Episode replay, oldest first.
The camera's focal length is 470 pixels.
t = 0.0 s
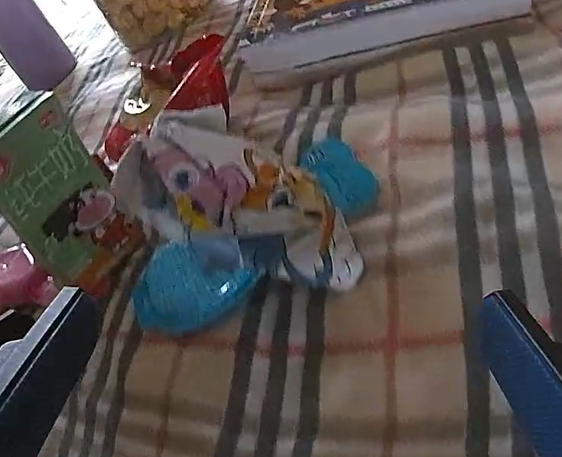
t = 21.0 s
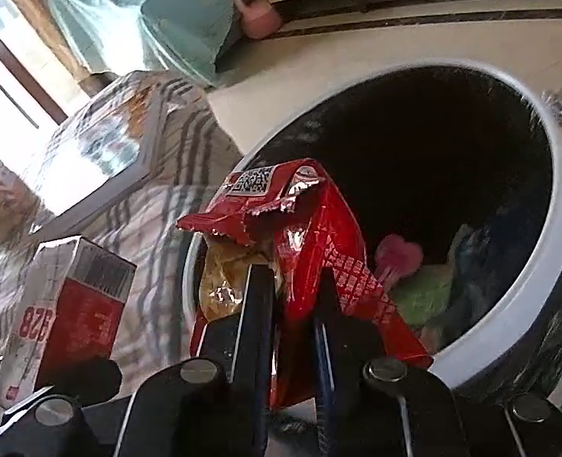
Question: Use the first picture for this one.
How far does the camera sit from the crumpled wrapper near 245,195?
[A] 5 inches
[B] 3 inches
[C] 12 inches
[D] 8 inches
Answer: A

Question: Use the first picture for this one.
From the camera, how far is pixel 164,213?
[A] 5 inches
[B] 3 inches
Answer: A

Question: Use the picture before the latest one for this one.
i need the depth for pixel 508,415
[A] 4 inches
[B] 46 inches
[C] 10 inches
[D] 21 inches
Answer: A

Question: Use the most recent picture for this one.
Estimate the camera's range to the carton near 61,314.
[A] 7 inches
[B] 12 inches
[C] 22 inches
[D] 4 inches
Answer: A

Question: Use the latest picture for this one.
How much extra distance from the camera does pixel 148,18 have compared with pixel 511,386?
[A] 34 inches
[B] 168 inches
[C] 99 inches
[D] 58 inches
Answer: D

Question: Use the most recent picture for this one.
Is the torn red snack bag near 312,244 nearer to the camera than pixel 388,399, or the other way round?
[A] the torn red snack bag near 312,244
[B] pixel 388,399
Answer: B

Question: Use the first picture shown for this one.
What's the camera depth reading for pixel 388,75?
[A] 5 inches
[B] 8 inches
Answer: B

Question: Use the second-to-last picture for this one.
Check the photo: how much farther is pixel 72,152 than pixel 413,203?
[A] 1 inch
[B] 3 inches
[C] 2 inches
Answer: A

